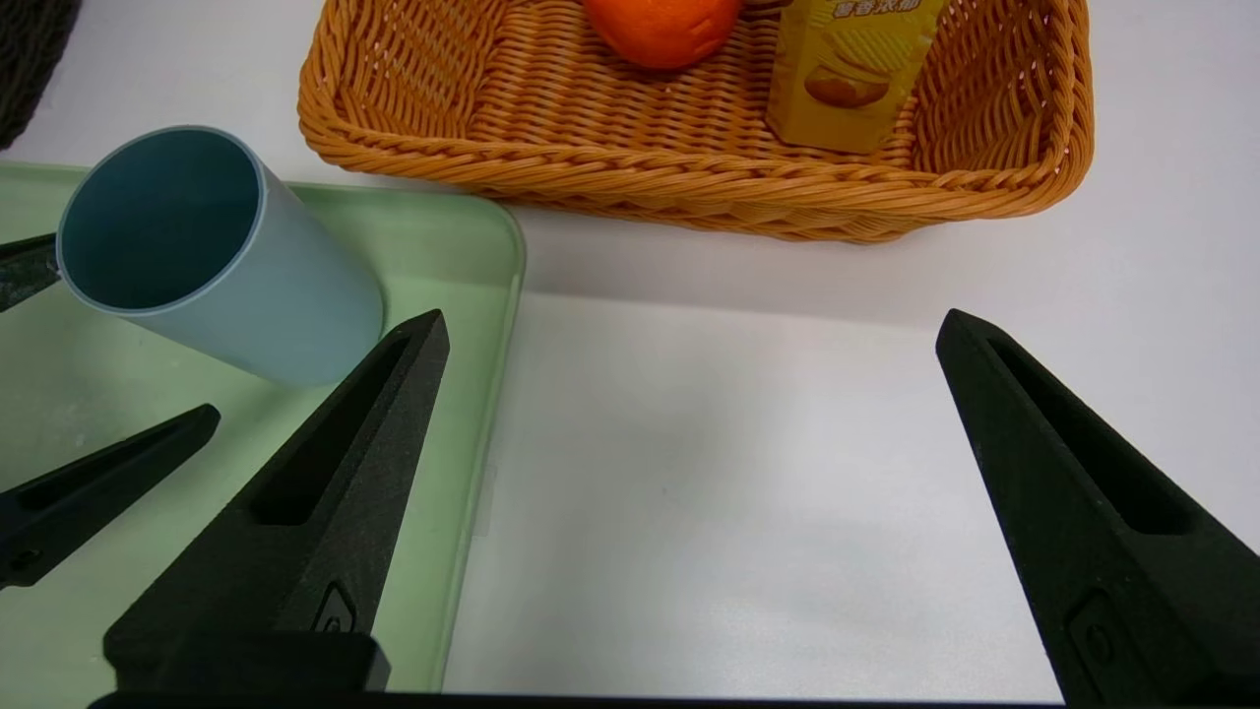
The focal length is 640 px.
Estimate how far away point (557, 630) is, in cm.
26.0
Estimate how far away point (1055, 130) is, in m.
0.22
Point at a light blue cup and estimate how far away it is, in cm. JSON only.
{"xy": [199, 254], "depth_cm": 25.8}
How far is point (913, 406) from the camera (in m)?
0.28
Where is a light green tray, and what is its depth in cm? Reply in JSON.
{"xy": [98, 380], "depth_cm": 31.0}
